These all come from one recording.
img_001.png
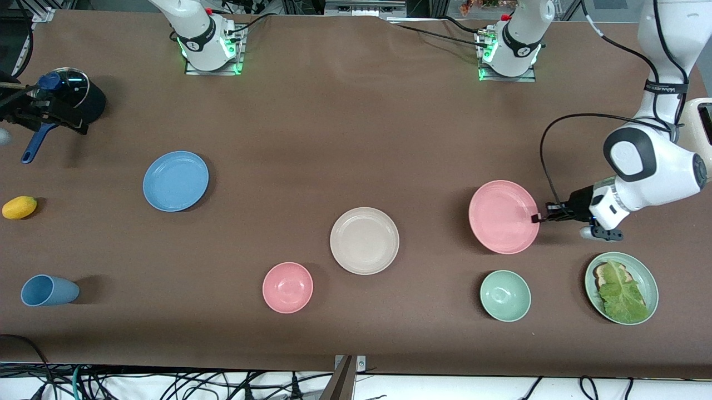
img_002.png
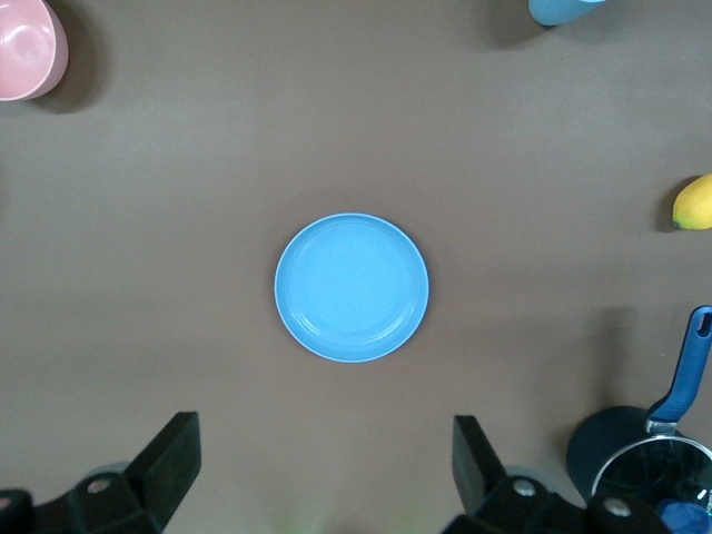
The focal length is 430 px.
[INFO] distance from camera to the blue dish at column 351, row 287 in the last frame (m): 0.573
